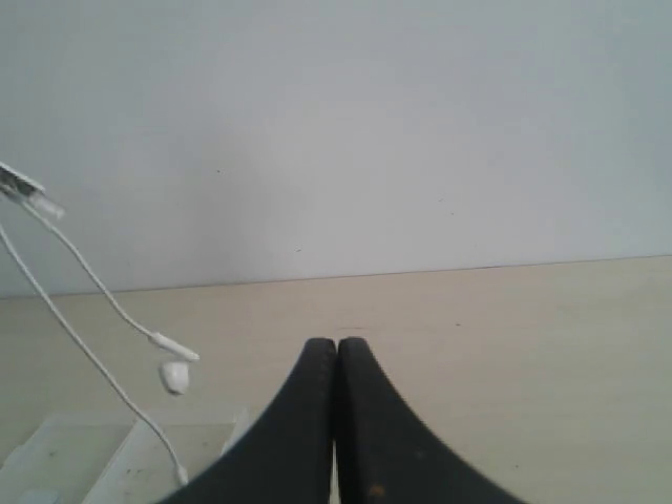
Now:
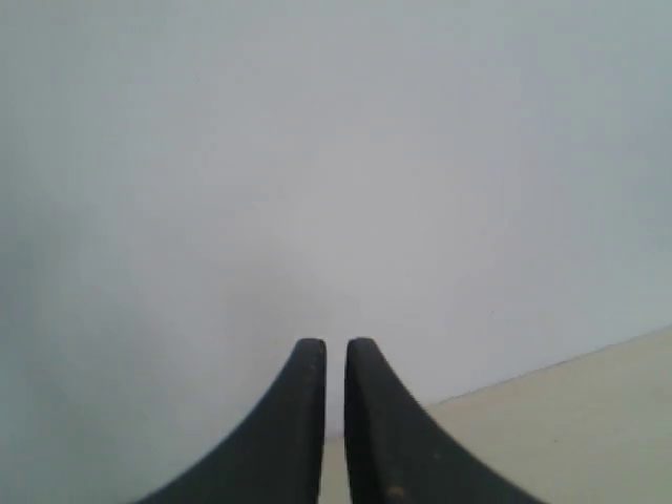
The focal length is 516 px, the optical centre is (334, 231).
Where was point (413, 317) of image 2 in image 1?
[361, 183]
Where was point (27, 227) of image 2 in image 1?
out of view
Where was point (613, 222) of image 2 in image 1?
[583, 142]
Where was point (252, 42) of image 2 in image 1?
out of view
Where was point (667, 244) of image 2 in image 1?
[622, 179]
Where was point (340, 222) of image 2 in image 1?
[319, 59]
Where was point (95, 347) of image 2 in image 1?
[18, 118]
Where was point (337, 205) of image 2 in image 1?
[321, 39]
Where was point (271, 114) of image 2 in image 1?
out of view
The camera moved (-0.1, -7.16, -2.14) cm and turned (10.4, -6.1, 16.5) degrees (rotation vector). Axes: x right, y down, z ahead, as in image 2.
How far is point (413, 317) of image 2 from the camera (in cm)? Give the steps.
In image 1: (361, 183)
Lens distortion: small
Corrected for the turn = (361, 183) rotated by (-10.4, 6.1, -16.5) degrees = (414, 262)
Disparity in y = 262 - 317 = -55 px
Pixels from centre = 262 - 231 = 31 px
Depth = (focal length · move down - pixels from centre · move ahead) / disparity = (516 · (-7.16) - 31 · (-2.14)) / (-55) = (-3694.56 - (-66.34)) / (-55) = -3628.22 / (-55) = 66.0 cm
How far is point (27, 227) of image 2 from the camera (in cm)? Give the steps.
In image 1: out of view, so can't triangulate
Depth ≈ 67.5 cm
